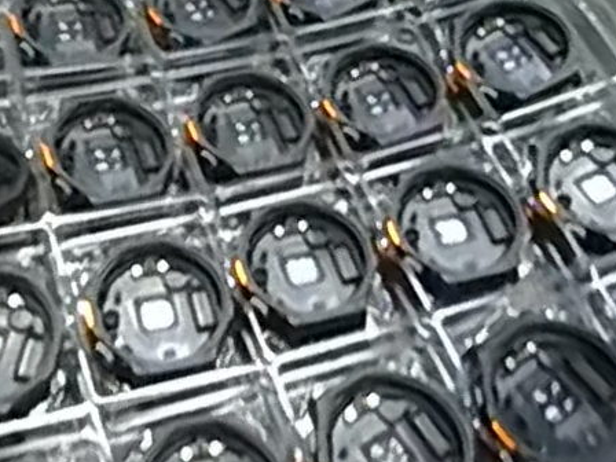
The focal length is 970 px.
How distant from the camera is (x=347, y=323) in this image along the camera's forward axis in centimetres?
34.1

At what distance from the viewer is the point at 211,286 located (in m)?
0.34

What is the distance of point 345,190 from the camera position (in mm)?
378

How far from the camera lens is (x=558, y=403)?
0.34 meters

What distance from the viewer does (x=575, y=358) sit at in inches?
13.40

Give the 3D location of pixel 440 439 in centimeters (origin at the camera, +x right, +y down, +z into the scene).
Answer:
(4.1, 6.6, 32.7)

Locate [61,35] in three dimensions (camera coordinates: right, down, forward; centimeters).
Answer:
(-10.6, -8.3, 39.8)

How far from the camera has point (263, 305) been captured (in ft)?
1.12

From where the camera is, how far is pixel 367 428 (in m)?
0.33

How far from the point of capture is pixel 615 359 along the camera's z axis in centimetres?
33.7

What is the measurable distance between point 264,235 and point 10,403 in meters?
0.11

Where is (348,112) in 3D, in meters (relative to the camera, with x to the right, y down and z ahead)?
(0.016, -0.050, 0.403)

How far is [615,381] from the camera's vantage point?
335 mm

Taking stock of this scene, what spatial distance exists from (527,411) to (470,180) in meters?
0.09

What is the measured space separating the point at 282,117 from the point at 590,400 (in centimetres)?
15.4
